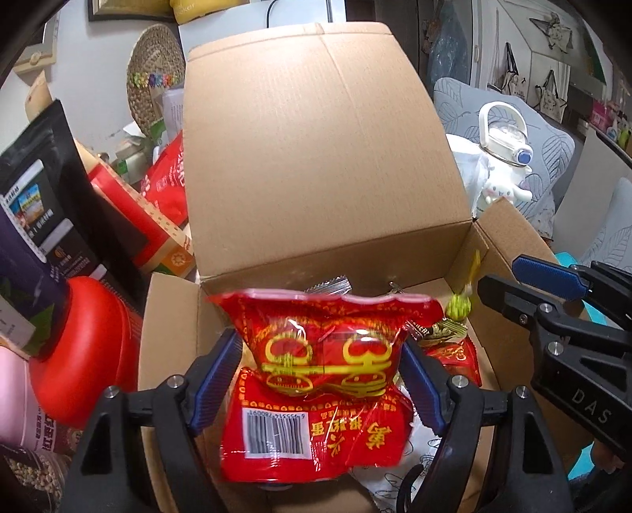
Which is farther out, the red snack bag at (x=320, y=379) or the open cardboard box at (x=316, y=150)?
A: the open cardboard box
B: the red snack bag
A: the open cardboard box
Please compute the straight-line distance between the green-wrapped lollipop at (x=458, y=308) and the red snack bag at (x=320, y=379).
A: 18 cm
B: 40 cm
C: 86 cm
D: 8 cm
A: 18 cm
Less than 14 cm between the lens and the green-wrapped lollipop at (x=458, y=308)?
A: No
B: Yes
A: No
The point at (x=260, y=228) is how far from the camera?
A: 10 cm
B: 16 cm
B: 16 cm
Is the point at (x=365, y=425) nearer to the point the photo was taken from than the point at (x=214, y=177)?
A: Yes
B: No
A: Yes
